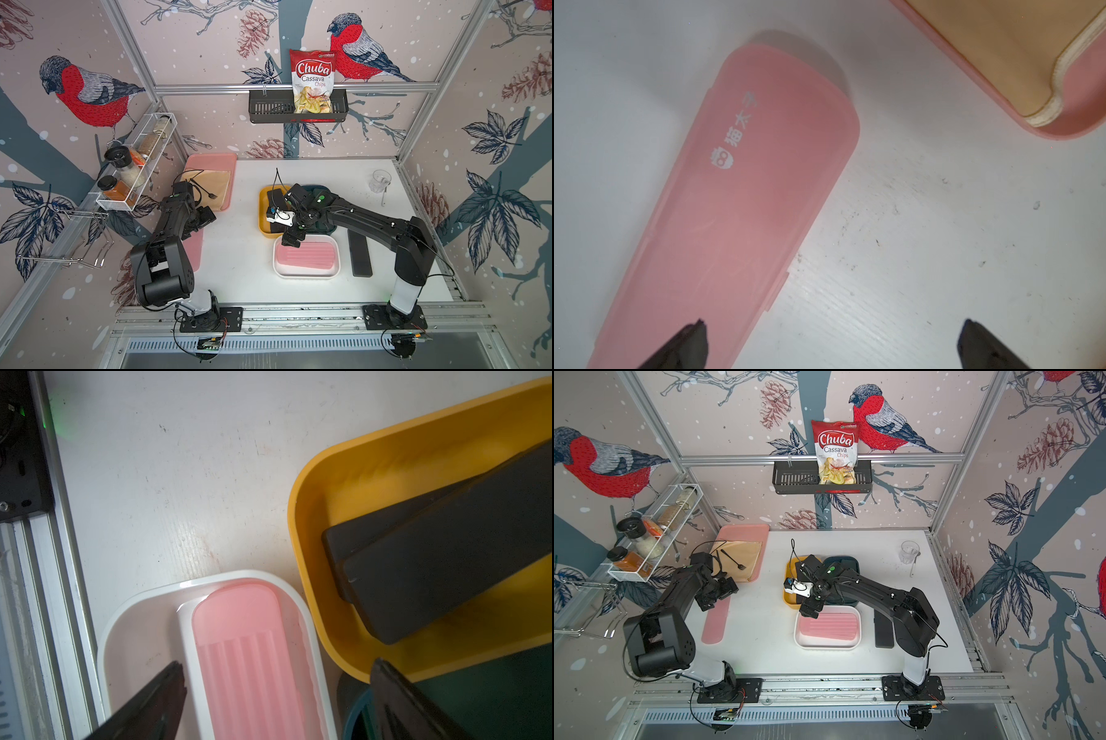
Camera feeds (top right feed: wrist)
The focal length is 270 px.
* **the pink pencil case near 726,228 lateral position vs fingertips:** left by 6 centimeters
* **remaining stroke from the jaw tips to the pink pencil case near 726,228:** 6 centimeters
